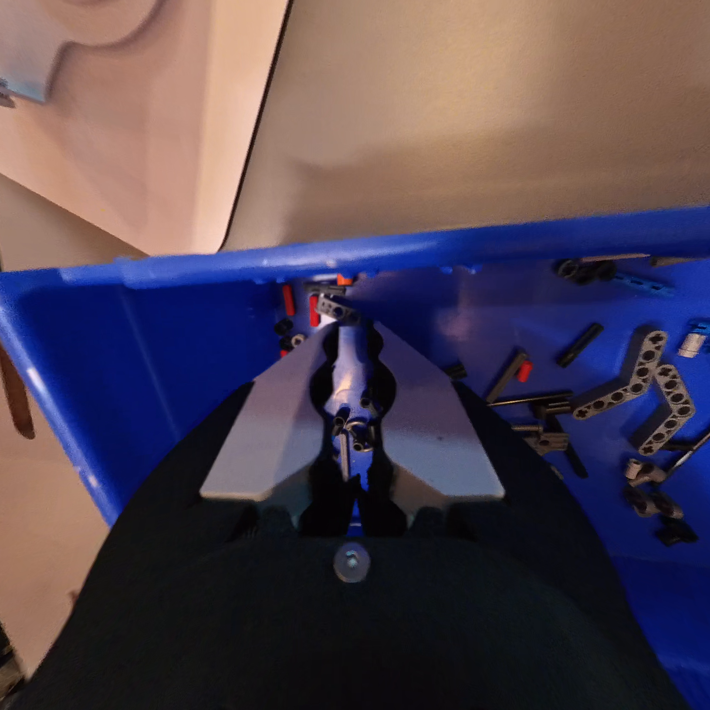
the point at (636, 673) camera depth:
4.1 cm
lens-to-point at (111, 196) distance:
14.9 cm
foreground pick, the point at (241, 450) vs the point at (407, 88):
the point at (241, 450)
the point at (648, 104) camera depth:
10.4 cm
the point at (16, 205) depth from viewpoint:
16.5 cm
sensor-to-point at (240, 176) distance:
13.4 cm
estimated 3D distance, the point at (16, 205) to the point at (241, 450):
21.3 cm
